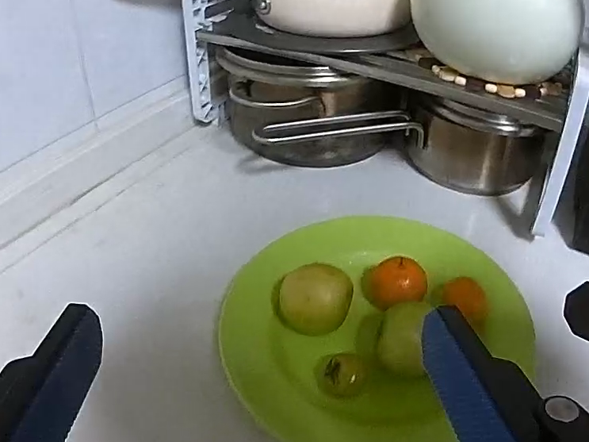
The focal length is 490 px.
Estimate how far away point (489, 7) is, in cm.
31.3
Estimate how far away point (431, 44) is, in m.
0.373
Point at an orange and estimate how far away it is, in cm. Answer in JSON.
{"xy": [392, 281], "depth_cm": 32.1}
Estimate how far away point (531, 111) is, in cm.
33.2
